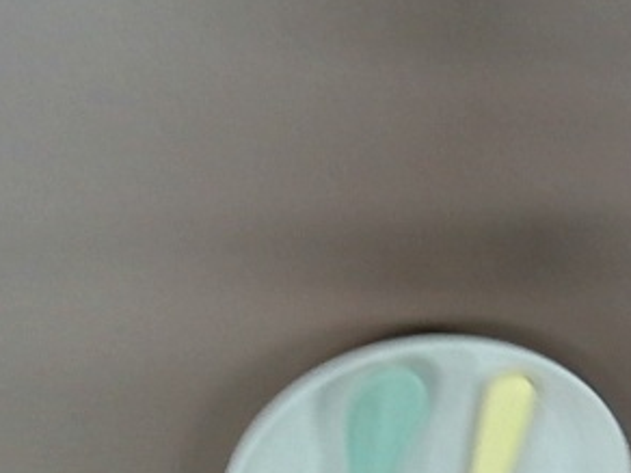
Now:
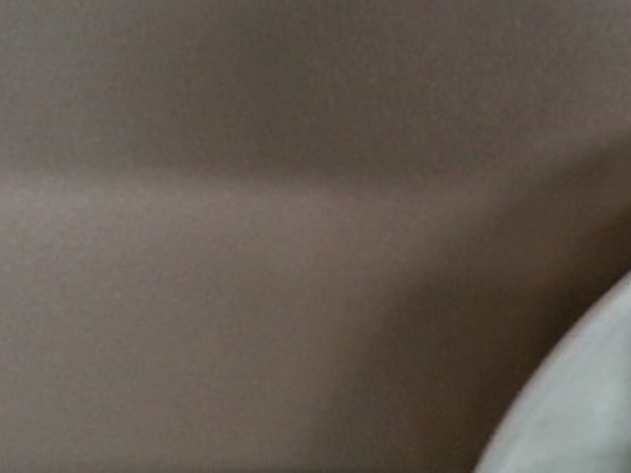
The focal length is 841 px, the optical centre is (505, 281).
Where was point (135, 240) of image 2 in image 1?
[109, 389]
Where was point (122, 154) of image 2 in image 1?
[103, 360]
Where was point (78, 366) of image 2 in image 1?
[90, 433]
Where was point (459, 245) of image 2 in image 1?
[236, 386]
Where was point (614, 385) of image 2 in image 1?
[307, 440]
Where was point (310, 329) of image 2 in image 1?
[179, 418]
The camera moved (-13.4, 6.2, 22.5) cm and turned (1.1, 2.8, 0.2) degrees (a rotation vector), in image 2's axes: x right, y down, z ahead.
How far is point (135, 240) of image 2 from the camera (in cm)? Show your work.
Same point in image 1: (109, 389)
Lens distortion: small
With the camera's turn undone = (109, 389) rotated by (-1.1, -2.8, -0.2) degrees = (57, 410)
Shift in y = 410 − 240 = 170 px
Pixels from centre = 410 − 281 = 129 px
Depth = (focal length × move down − pixels from centre × move ahead) ÷ shift = (841 × 6.2 − 129 × 22.5) ÷ 170 = (5214.2 − 2902.5) ÷ 170 = 2311.7 ÷ 170 = 13.6 cm
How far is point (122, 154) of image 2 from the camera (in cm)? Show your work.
Same point in image 1: (103, 360)
Lens distortion: small
With the camera's turn undone = (103, 360) rotated by (-1.1, -2.8, -0.2) degrees = (51, 380)
Shift in y = 380 − 154 = 226 px
Pixels from centre = 380 − 281 = 99 px
Depth = (focal length × move down − pixels from centre × move ahead) ÷ shift = (841 × 6.2 − 99 × 22.5) ÷ 226 = (5214.2 − 2227.5) ÷ 226 = 2986.7 ÷ 226 = 13.2 cm
